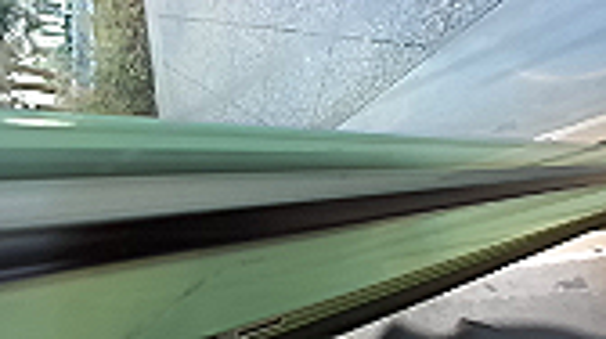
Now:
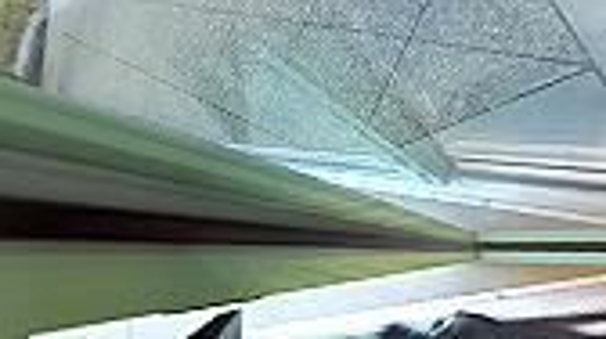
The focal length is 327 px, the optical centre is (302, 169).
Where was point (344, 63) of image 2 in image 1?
out of view
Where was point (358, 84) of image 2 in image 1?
out of view
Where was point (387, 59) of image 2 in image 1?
out of view
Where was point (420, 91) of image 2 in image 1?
out of view
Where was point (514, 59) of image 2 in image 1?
out of view
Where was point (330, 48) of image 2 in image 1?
out of view
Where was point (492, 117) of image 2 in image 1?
out of view
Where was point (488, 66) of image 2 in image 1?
out of view
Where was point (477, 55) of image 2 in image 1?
out of view
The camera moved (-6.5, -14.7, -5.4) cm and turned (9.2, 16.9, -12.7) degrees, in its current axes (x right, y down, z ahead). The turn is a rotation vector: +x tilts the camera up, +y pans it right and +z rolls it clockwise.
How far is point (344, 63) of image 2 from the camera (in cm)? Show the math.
Match in image 1: out of view, so can't triangulate
Depth ≈ 107.4 cm
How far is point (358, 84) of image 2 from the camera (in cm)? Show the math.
Match in image 1: out of view, so can't triangulate
Depth ≈ 104.3 cm
